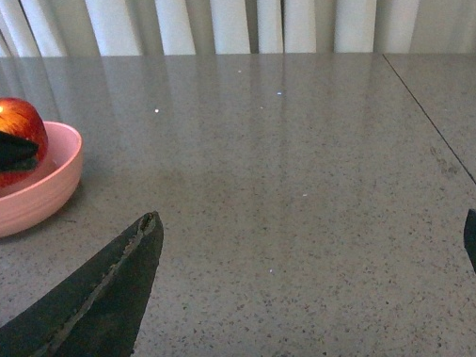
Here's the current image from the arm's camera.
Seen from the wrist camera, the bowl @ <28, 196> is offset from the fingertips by 7.8 in to the left.
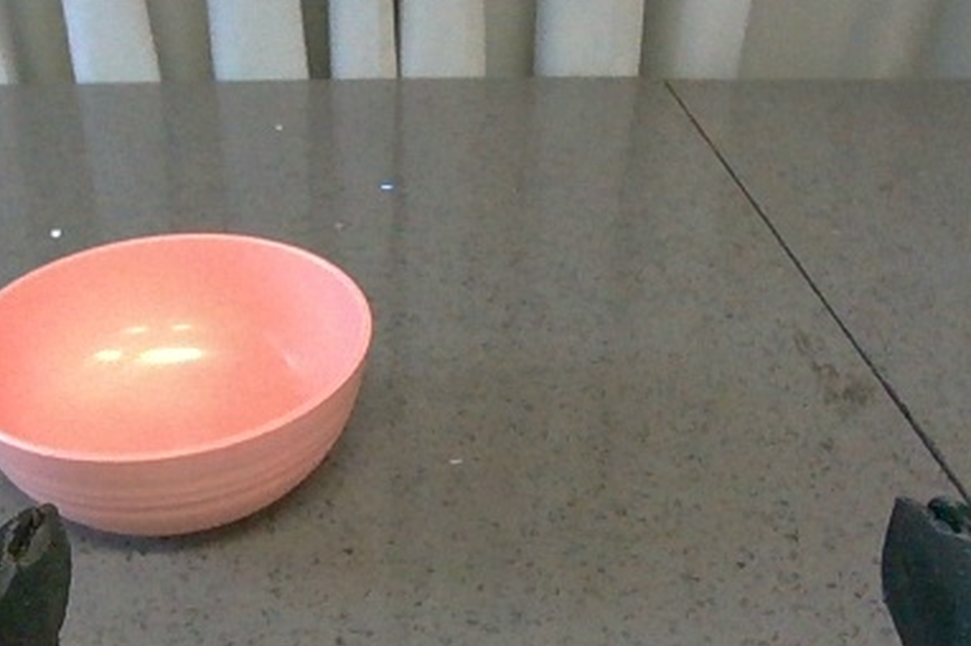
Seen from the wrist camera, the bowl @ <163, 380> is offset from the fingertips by 3.4 in to the left.
